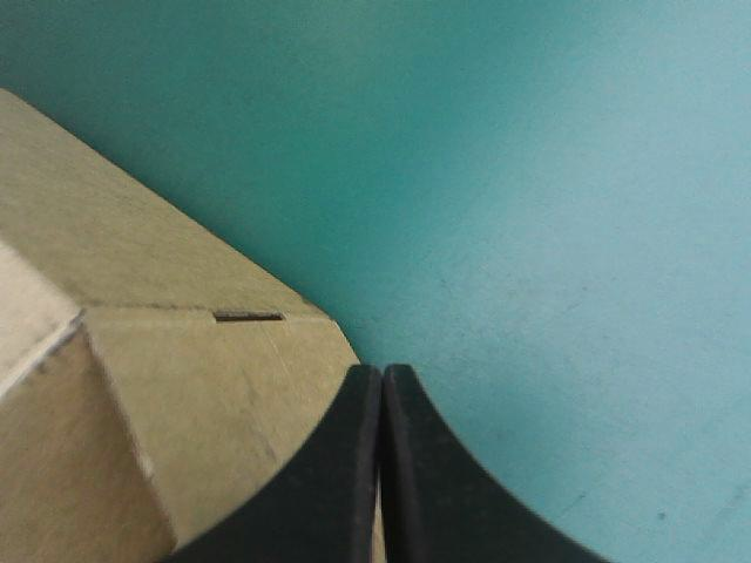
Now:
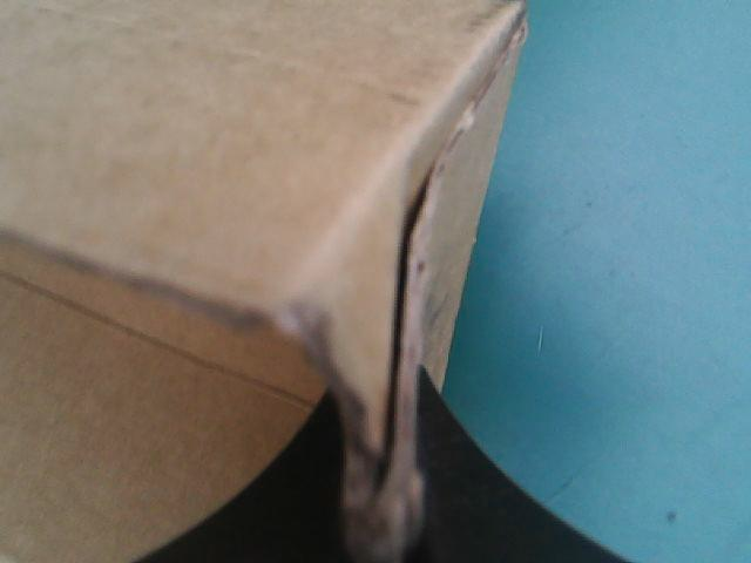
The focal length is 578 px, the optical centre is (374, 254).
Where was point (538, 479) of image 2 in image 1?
[549, 503]
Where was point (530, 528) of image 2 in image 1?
on the gripper
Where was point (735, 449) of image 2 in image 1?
[685, 475]
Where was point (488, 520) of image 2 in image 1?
on the gripper
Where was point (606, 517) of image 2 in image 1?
[600, 531]
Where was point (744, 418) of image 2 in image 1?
[690, 452]
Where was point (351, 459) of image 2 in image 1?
on the gripper
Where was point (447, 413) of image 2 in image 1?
on the gripper
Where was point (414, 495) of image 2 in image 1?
on the gripper
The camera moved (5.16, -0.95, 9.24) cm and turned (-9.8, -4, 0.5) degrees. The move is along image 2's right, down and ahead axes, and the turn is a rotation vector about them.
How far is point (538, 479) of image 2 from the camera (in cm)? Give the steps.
In image 1: (549, 503)
Lens distortion: small
With the camera's turn undone = (549, 503) rotated by (9.8, 4, -0.5) degrees = (585, 395)
Parallax in y = 395 - 479 = -84 px
Pixels from centre = 395 - 254 = 141 px
Depth = (focal length · move down - pixels from centre · move ahead) / parallax = (578 · (-0.95) - 141 · 9.24) / (-84) = (-549.1 - 1302.84) / (-84) = -1851.94 / (-84) = 22.0 cm
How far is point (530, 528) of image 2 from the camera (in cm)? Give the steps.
In image 1: it moves with the camera, so can't triangulate
Depth ≈ 6.6 cm
